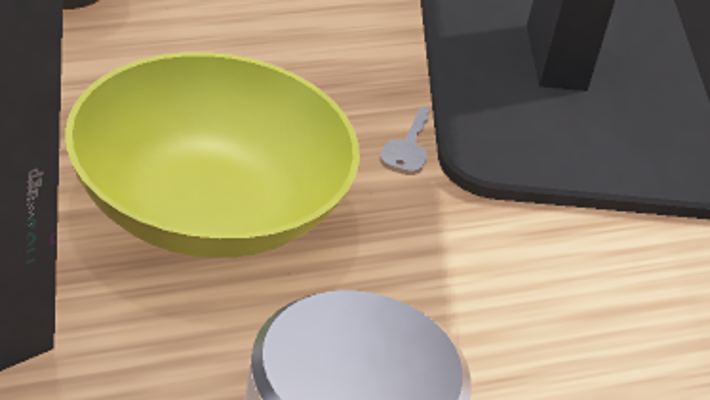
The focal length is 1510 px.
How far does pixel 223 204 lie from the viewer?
68.2 cm

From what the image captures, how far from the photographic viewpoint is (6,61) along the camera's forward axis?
1.627ft

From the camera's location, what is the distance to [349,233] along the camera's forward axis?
2.249 ft

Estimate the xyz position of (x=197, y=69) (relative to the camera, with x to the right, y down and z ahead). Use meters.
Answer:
(-0.075, -0.062, 0.709)

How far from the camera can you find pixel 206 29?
2.596 ft

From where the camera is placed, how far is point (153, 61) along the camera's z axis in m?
0.70

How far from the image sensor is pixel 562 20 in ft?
2.46

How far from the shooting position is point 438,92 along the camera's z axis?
2.496ft

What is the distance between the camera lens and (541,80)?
0.77 m

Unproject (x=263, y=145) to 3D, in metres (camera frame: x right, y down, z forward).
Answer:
(-0.043, -0.026, 0.710)
